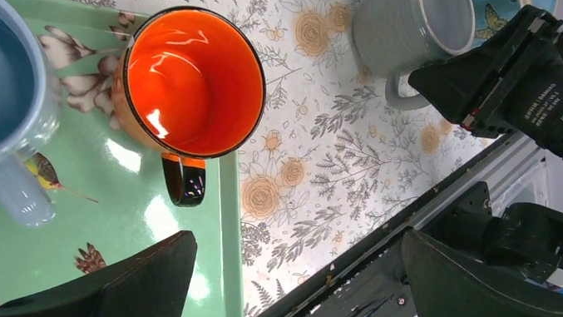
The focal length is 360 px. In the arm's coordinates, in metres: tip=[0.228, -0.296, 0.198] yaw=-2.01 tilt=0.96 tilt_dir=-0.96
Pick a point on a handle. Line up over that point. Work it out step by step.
Handle: at (17, 189)
Spot straight below the gripper: (176, 194)
Offset right in the image ≈ -0.100 m
Offset up in the image ≈ 0.015 m
Image right, in the arm's axes = (cos(yaw), sin(yaw)) = (cos(-2.01), sin(-2.01)) = (-0.425, -0.905)
Image up, in the arm's axes = (-sin(yaw), cos(yaw)) = (0.905, -0.425)
Move = offset right × image right + offset up × image up = -0.100 × (-0.425, -0.905) + 0.015 × (0.905, -0.425) = (0.056, 0.084) m
Goal = tip + move = (0.228, -0.296) + (0.056, 0.084) = (0.284, -0.212) m
Length of the move = √(0.056² + 0.084²) = 0.101 m
Lined up to begin with (within 0.02 m)? 0.101 ≥ 0.02, so no
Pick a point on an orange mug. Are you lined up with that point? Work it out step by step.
Orange mug: at (188, 91)
Spot straight below the gripper: (176, 194)
Offset right in the image ≈ 0.009 m
Offset up in the image ≈ 0.085 m
Image right, in the arm's axes = (cos(yaw), sin(yaw)) = (cos(-2.01), sin(-2.01)) = (-0.425, -0.905)
Image up, in the arm's axes = (-sin(yaw), cos(yaw)) = (0.905, -0.425)
Move = offset right × image right + offset up × image up = 0.009 × (-0.425, -0.905) + 0.085 × (0.905, -0.425) = (0.073, -0.044) m
Goal = tip + move = (0.228, -0.296) + (0.073, -0.044) = (0.301, -0.340) m
Length of the move = √(0.073² + (-0.044)²) = 0.085 m
Lined up (within 0.02 m)? 0.085 ≥ 0.02, so no
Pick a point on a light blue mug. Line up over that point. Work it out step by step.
Light blue mug: at (7, 101)
Spot straight below the gripper: (176, 194)
Offset right in the image ≈ -0.107 m
Offset up in the image ≈ 0.067 m
Image right, in the arm's axes = (cos(yaw), sin(yaw)) = (cos(-2.01), sin(-2.01)) = (-0.425, -0.905)
Image up, in the arm's axes = (-sin(yaw), cos(yaw)) = (0.905, -0.425)
Move = offset right × image right + offset up × image up = -0.107 × (-0.425, -0.905) + 0.067 × (0.905, -0.425) = (0.106, 0.068) m
Goal = tip + move = (0.228, -0.296) + (0.106, 0.068) = (0.334, -0.228) m
Length of the move = √(0.106² + 0.068²) = 0.126 m
Lined up to begin with (within 0.02 m)? 0.126 ≥ 0.02, so no
